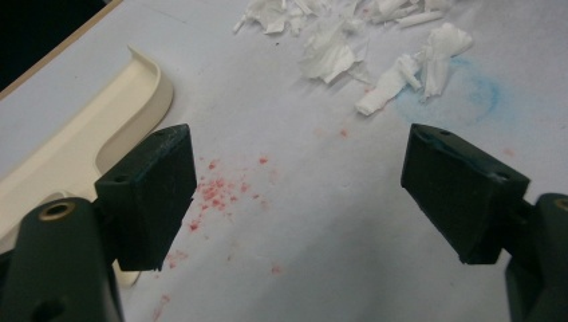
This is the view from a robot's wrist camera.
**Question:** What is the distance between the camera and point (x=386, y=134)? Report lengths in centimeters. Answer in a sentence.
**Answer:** Relative to the camera, point (x=386, y=134) sits at a depth of 14.2 cm.

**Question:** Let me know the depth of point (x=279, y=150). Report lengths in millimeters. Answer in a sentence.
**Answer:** The range from the camera to point (x=279, y=150) is 159 mm.

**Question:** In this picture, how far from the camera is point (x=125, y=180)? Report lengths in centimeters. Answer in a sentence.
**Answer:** Measured from the camera, point (x=125, y=180) is 7.0 cm away.

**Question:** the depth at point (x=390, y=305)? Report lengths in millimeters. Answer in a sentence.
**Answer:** The distance between the lens and point (x=390, y=305) is 107 mm.

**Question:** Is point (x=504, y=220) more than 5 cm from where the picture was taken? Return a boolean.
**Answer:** true

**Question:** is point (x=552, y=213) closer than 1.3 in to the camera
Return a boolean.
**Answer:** false

